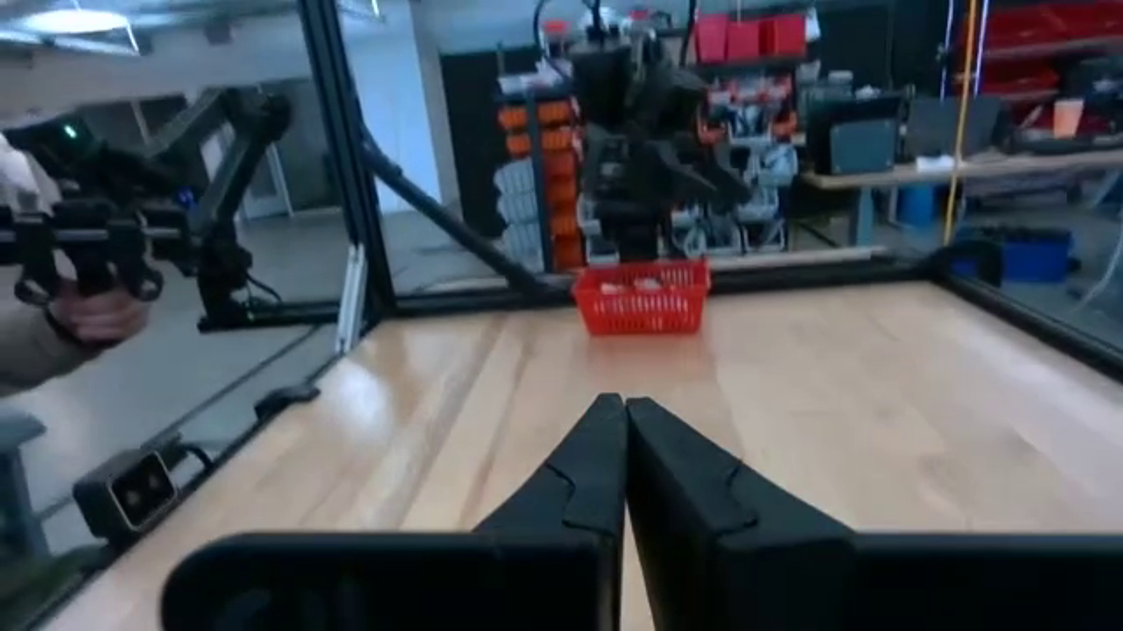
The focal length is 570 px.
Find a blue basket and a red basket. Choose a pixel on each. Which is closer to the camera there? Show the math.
Blue basket: at (1036, 260), depth ~ 261.5 cm
Red basket: at (622, 307), depth ~ 65.3 cm
Depths: 65.3 < 261.5
Closer: red basket
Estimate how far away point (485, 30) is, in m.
3.802
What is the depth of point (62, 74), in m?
3.606
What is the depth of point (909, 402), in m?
0.484
